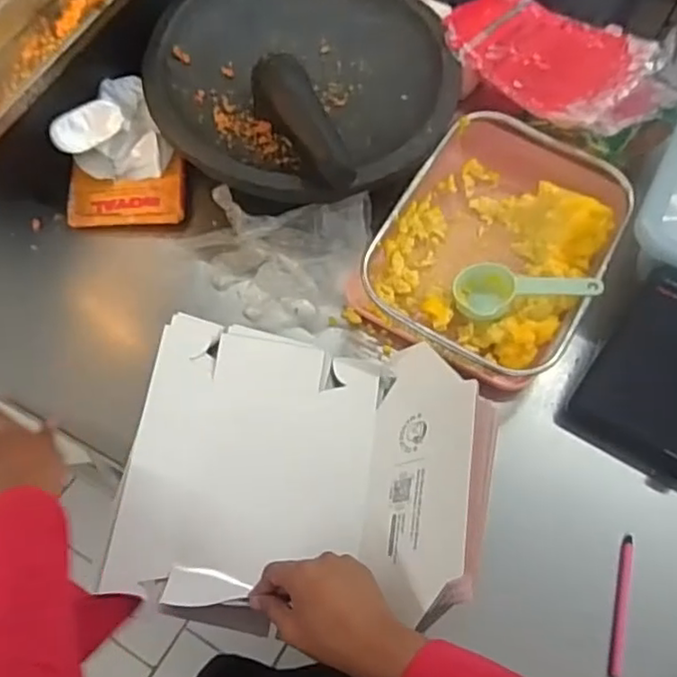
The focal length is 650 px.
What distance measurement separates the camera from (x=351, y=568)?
0.480m

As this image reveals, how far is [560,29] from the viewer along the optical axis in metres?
0.820

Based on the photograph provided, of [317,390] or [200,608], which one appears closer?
[200,608]

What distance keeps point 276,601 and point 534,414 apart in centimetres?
33.8

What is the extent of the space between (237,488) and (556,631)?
0.373 m

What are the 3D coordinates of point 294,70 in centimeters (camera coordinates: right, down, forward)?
(-4.9, -27.0, 71.5)

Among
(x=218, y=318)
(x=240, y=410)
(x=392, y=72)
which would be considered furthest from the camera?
(x=392, y=72)

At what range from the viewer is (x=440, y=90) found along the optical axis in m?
0.768

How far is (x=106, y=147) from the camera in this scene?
740mm

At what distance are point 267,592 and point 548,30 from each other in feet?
2.294

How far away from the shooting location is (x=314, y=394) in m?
0.654

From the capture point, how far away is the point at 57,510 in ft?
1.571

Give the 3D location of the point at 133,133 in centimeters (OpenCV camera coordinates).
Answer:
(-23.1, -22.4, 74.5)

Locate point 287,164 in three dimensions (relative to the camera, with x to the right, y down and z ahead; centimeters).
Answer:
(-5.8, -18.0, 72.2)

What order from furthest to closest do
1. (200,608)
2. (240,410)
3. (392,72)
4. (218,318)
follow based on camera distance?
(392,72)
(218,318)
(240,410)
(200,608)

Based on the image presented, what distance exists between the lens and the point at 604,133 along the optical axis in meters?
0.735

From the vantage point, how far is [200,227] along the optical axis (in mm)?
740

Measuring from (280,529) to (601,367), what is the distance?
352 millimetres

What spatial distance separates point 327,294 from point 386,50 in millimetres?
304

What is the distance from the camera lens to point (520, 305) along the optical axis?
27.98 inches

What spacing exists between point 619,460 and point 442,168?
1.189ft

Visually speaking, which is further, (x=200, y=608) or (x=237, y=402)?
(x=237, y=402)
